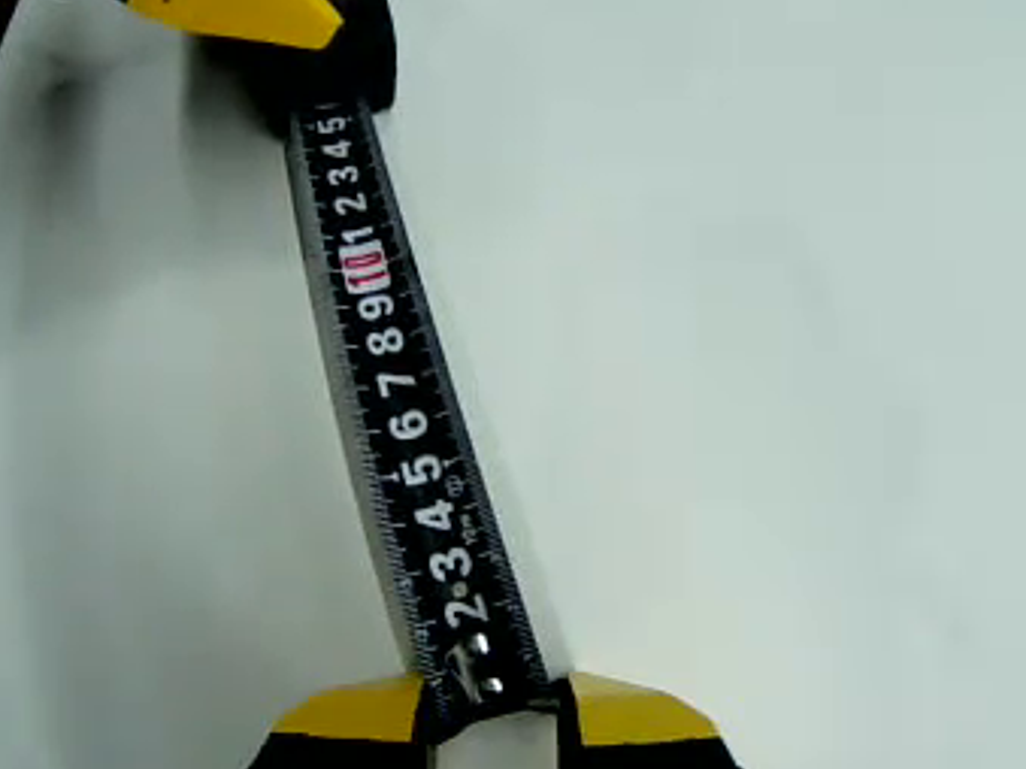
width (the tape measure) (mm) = 25
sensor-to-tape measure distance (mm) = 121
